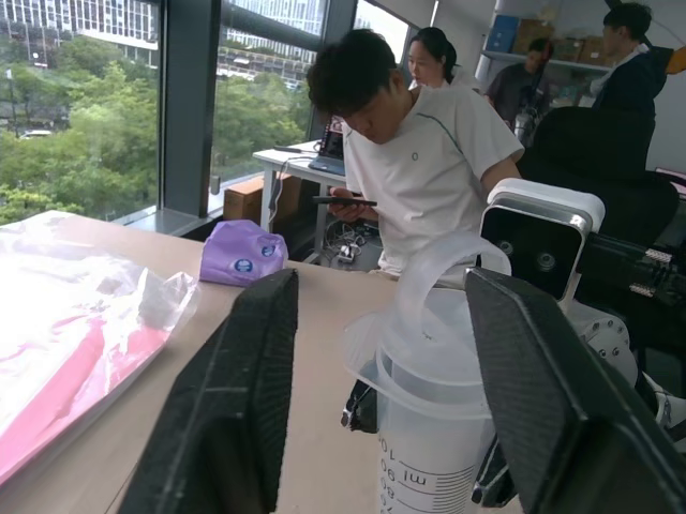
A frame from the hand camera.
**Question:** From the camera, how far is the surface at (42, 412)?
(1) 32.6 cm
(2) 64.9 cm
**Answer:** 1

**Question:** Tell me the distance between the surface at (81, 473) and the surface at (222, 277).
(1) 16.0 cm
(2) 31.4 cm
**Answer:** 2

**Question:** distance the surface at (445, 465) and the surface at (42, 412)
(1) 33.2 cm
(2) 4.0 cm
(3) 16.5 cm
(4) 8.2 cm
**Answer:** 1

